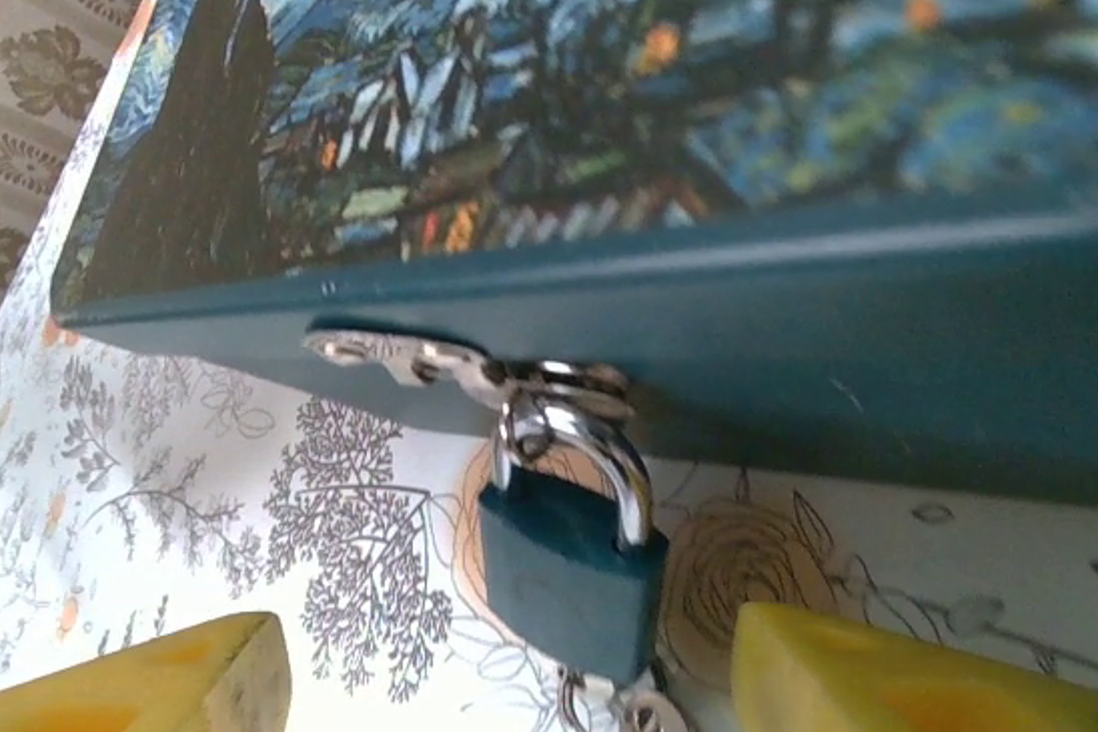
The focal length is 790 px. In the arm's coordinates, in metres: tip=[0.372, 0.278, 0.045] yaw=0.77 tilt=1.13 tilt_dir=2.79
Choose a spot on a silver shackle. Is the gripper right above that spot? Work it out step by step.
Silver shackle: pixel (608, 448)
Going straight down, the gripper lands at: (581, 655)
Offset right in the picture ≈ 0.021 m
Offset up in the picture ≈ 0.017 m
Picture right, in the arm's axes = (cos(yaw), sin(yaw)) = (cos(0.77), sin(0.77)) = (0.718, 0.696)
Picture up, in the arm's axes = (-sin(yaw), cos(yaw)) = (-0.696, 0.718)
Move = offset right × picture right + offset up × picture up = 0.021 × (0.718, 0.696) + 0.017 × (-0.696, 0.718) = (0.003, 0.027) m
Goal = tip + move = (0.372, 0.278) + (0.003, 0.027) = (0.375, 0.305) m
Length of the move = √(0.003² + 0.027²) = 0.027 m
Lined up (within 0.02 m)? 0.027 ≥ 0.02, so no
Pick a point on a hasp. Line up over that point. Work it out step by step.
Hasp: pixel (399, 357)
Going straight down, the gripper lands at: (581, 655)
Offset right in the picture ≈ 0.016 m (as if seen from straight overhead; perspective puts the point's pixel left of the landing spot)
Offset up in the picture ≈ 0.021 m
Picture right, in the arm's axes = (cos(yaw), sin(yaw)) = (cos(0.77), sin(0.77)) = (0.718, 0.696)
Picture up, in the arm's axes = (-sin(yaw), cos(yaw)) = (-0.696, 0.718)
Move = offset right × picture right + offset up × picture up = 0.016 × (0.718, 0.696) + 0.021 × (-0.696, 0.718) = (-0.003, 0.026) m
Goal = tip + move = (0.372, 0.278) + (-0.003, 0.026) = (0.369, 0.304) m
Length of the move = √((-0.003)² + 0.026²) = 0.026 m
Lined up before the move (within 0.02 m)? 0.026 ≥ 0.02, so no
